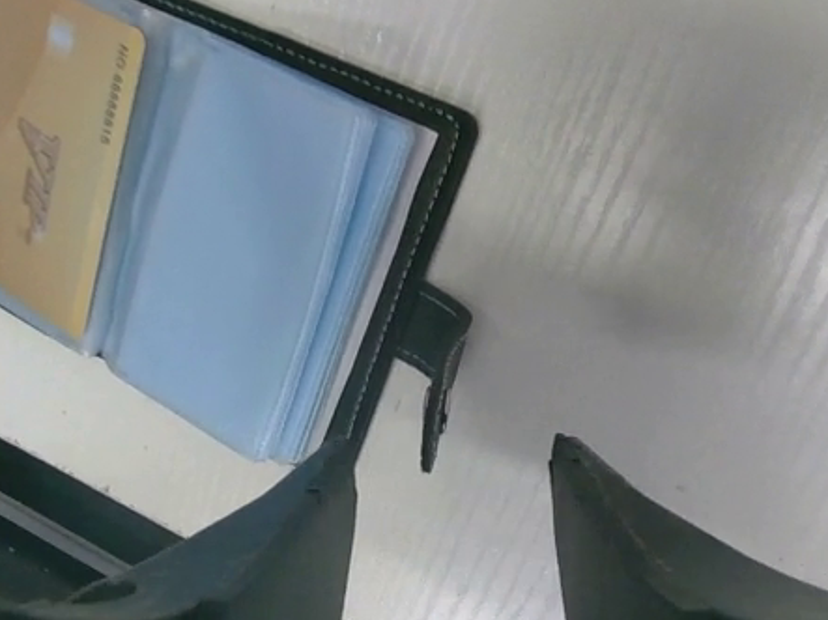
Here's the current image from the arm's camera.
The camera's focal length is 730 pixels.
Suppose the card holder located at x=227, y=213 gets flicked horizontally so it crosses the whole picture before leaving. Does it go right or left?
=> right
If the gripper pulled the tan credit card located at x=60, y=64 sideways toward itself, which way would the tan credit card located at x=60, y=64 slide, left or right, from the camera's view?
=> right
